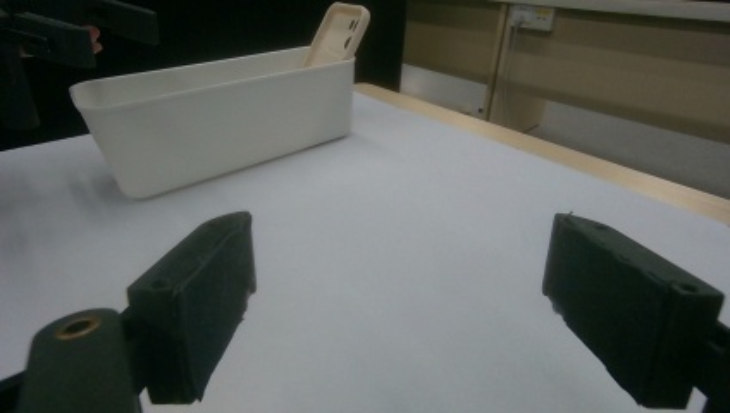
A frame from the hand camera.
[request] Length of the white box near 188,123 (longest side)?
1. 10.0 in
2. 19.9 in
3. 39.6 in
[reply] 1
